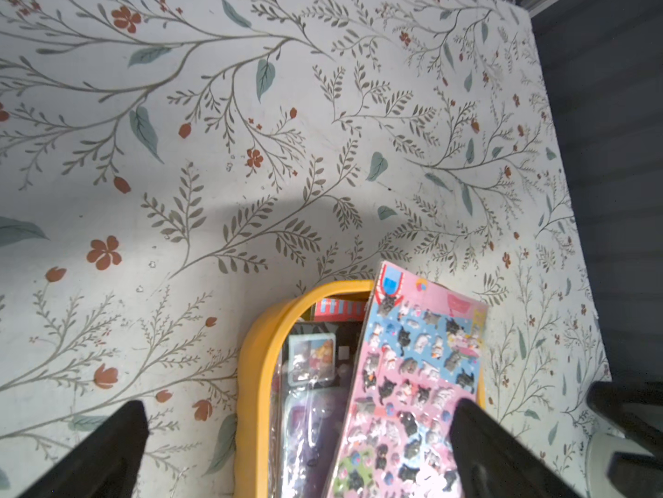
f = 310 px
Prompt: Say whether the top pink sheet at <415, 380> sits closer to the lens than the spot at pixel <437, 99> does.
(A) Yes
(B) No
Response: (A)

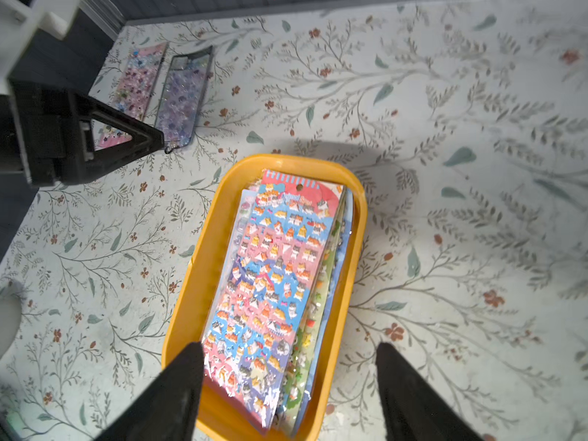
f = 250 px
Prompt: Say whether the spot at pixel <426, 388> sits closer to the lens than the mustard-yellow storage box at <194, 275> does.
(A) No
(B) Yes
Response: (B)

